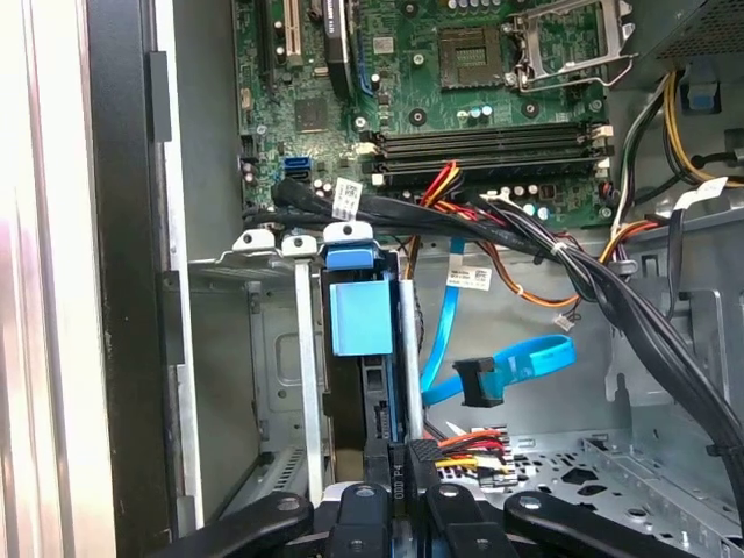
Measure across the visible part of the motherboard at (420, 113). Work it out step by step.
Real span ≈ 24.4 cm
Edge pixels: (240, 113), (606, 113)
Apparent span = 606 - 240 = 366 px
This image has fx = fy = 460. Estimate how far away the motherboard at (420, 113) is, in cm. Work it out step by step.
Depth = focal length × real span / apparent span = 460 × 24.4 / 366 = 30.7 cm
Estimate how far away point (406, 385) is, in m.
0.175
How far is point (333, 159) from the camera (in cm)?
30.8
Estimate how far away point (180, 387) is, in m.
0.156
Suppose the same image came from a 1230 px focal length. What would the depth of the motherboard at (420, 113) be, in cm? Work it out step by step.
Depth = focal length × real span / apparent span = 1230 × 24.4 / 366 = 82.0 cm
